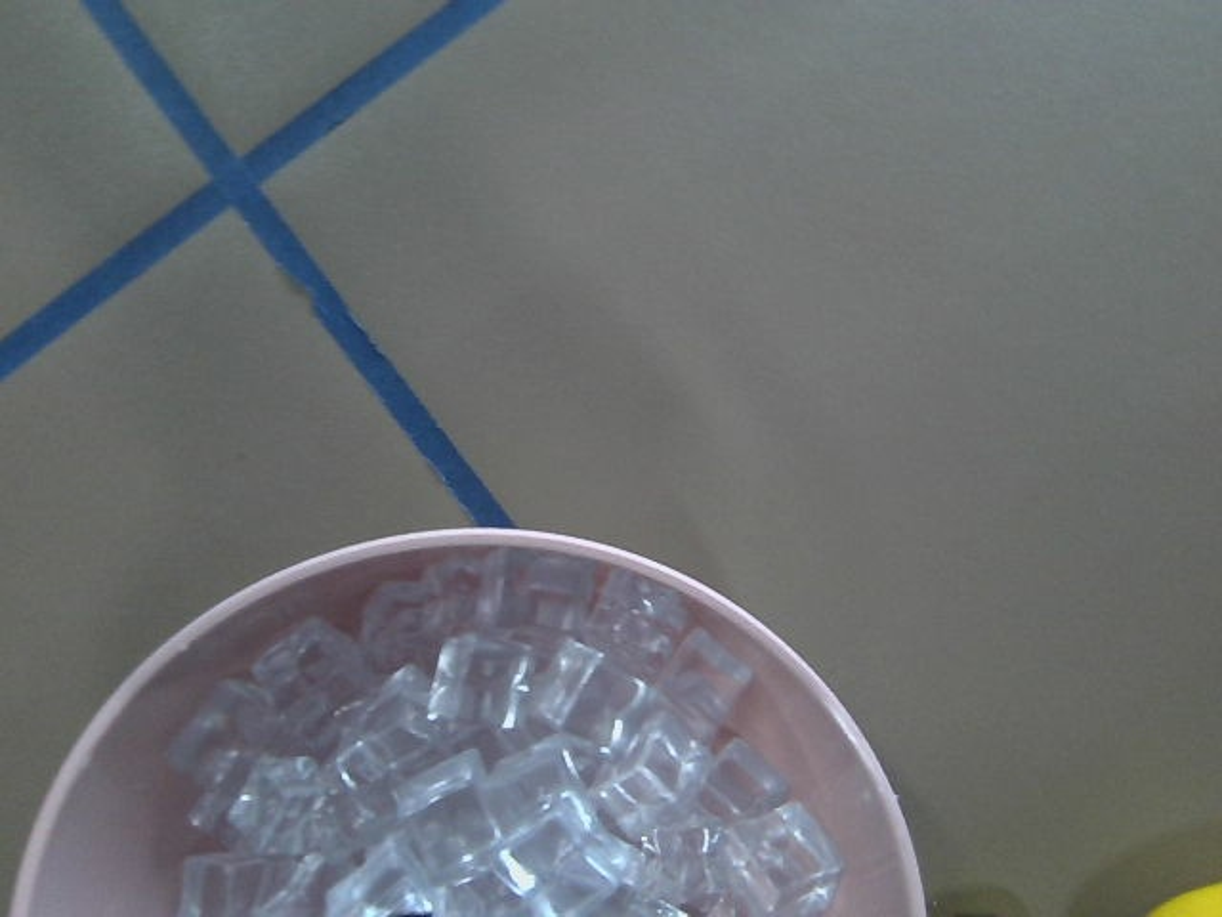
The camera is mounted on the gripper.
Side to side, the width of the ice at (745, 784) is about 0.021 meters.
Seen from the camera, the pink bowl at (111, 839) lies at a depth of 0.211 meters.
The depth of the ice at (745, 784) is 0.243 meters.
